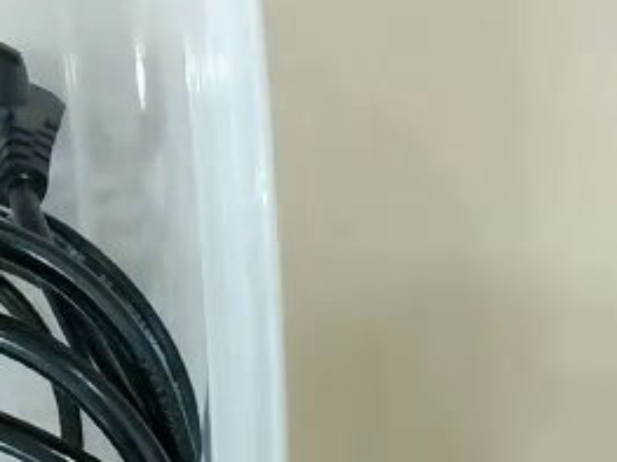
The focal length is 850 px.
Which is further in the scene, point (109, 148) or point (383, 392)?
point (383, 392)

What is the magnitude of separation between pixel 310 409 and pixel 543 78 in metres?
0.13

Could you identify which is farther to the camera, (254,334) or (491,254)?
(491,254)

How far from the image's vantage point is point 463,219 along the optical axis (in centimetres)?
26.9

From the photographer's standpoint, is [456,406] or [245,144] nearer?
[245,144]

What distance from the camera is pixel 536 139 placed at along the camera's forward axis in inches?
10.54

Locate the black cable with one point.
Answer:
(109,320)

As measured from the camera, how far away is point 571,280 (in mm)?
275

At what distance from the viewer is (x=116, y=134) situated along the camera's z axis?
24.7 centimetres

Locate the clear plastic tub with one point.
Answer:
(252,144)

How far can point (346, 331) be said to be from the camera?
10.61 inches

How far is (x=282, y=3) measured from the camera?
0.25m

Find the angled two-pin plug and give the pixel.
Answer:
(3, 106)

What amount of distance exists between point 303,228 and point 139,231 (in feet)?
0.17

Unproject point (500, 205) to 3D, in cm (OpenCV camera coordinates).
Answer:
(6.2, -0.9, 26.9)

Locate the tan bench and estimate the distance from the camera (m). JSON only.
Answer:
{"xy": [580, 259], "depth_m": 0.275}

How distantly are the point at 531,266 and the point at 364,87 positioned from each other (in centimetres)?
7.9

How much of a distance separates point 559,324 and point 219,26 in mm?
177

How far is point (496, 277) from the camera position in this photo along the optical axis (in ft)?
0.89

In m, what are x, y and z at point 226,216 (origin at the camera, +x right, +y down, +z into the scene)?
(-0.014, -0.003, 0.151)

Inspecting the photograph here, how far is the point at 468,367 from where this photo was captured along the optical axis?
0.28 meters
